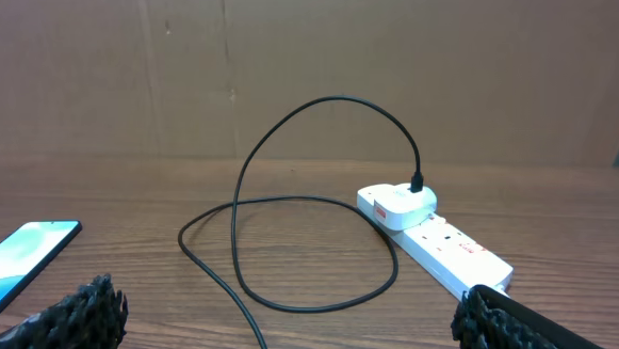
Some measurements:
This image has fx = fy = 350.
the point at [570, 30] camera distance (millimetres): 529
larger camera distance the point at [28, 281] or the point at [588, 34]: point at [588, 34]
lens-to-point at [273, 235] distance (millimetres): 431
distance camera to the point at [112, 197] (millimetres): 514
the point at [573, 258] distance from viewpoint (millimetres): 391
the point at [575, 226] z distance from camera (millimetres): 447
